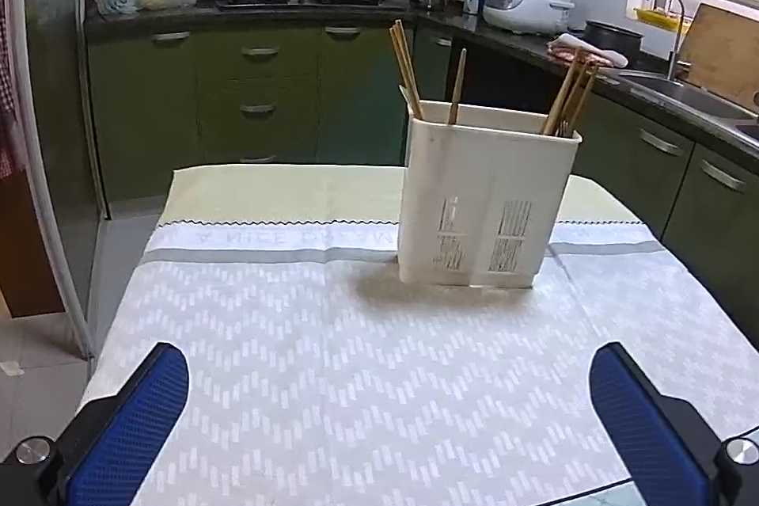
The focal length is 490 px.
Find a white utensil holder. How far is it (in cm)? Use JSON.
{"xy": [481, 196], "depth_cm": 40.4}
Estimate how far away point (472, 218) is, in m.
0.415
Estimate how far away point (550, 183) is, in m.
0.399
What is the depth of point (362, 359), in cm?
36.3
